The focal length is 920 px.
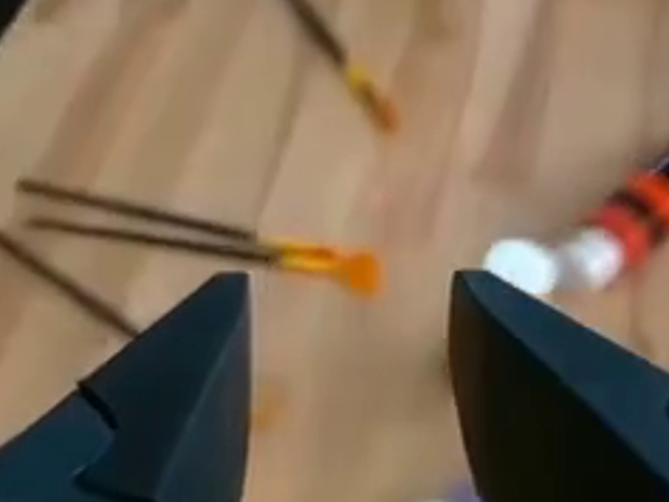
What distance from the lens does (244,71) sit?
0.521 m

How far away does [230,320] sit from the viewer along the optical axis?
0.300ft

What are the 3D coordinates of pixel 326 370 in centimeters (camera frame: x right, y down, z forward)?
(-0.5, 5.4, 43.0)

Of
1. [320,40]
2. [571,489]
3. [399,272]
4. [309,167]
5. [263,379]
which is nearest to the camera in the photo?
[571,489]

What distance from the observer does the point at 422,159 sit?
0.494 metres

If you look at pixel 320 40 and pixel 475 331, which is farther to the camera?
pixel 320 40

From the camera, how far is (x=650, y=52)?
54.0 cm

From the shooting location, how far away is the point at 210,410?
0.075 metres

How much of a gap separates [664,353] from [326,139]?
200mm

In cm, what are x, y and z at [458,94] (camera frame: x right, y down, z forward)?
(7.0, -8.9, 51.8)

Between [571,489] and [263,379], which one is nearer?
[571,489]

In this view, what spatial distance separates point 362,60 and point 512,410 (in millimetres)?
454

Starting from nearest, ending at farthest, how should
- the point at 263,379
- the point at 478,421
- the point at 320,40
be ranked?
1. the point at 478,421
2. the point at 263,379
3. the point at 320,40

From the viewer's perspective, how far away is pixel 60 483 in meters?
0.061

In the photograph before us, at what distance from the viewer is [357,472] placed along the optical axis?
407 millimetres

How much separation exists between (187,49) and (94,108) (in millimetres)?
67

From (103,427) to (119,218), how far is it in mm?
411

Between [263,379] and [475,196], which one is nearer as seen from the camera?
[263,379]

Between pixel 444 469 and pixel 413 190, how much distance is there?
146 mm

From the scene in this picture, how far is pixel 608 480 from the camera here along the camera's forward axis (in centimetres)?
7.4

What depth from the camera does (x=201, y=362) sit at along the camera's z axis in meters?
0.081

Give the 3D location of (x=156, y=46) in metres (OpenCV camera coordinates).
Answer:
(-0.105, -0.121, 0.529)

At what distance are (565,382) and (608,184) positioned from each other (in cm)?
43.1
